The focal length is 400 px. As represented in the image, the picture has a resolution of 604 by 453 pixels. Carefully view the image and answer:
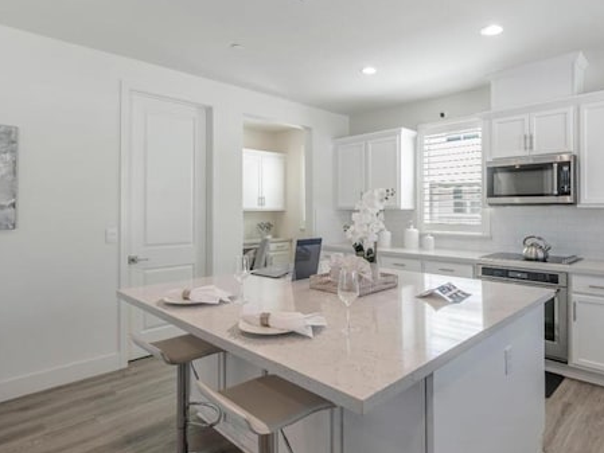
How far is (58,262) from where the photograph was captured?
11.3 feet

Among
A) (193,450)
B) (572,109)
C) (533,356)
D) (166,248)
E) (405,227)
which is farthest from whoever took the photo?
(405,227)

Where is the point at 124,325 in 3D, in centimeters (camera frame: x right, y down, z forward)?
(-153, 87, 379)

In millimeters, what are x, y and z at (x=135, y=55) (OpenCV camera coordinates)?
(-1444, -1513, 3635)

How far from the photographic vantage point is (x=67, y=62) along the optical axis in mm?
3420

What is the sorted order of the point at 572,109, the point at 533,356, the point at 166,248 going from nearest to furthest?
1. the point at 533,356
2. the point at 572,109
3. the point at 166,248

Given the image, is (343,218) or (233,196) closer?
(233,196)

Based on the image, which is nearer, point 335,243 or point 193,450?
point 193,450

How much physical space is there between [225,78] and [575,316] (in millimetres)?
3913

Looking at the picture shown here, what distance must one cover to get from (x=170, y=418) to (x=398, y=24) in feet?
10.4

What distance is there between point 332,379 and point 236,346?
47 centimetres

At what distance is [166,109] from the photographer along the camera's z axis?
13.3 feet

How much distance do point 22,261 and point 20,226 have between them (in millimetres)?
264

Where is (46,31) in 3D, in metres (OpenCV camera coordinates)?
(-1.92, -1.49, 3.22)

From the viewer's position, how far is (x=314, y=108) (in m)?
5.21

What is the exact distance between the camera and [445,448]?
53.7 inches

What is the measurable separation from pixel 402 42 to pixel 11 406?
3975 mm

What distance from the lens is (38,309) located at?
11.1 feet

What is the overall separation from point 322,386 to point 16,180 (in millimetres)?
3134

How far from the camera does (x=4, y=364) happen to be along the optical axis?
3274mm

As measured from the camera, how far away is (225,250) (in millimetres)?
4412

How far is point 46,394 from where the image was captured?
3337 millimetres

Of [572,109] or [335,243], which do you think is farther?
[335,243]
